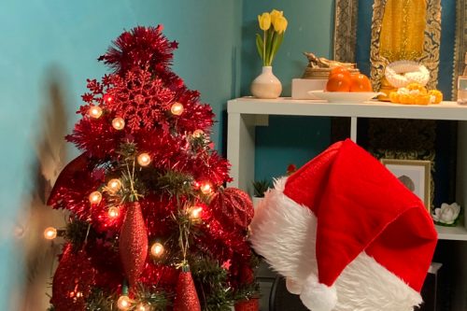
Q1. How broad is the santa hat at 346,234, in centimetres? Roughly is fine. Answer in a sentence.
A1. The real width of the santa hat at 346,234 is roughly 30 centimetres.

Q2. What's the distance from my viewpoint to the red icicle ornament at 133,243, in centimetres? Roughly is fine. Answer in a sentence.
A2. The red icicle ornament at 133,243 sits 151 centimetres from the camera.

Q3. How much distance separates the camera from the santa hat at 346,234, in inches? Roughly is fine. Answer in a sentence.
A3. In this image, the depth of the santa hat at 346,234 is roughly 67 inches.

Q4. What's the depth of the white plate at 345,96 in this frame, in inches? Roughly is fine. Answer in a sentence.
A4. In this image, the depth of the white plate at 345,96 is roughly 112 inches.

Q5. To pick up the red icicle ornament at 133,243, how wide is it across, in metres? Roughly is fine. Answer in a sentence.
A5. The red icicle ornament at 133,243 measures 0.04 metres across.

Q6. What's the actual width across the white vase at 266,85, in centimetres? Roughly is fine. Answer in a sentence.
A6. The breadth of the white vase at 266,85 is about 9 centimetres.

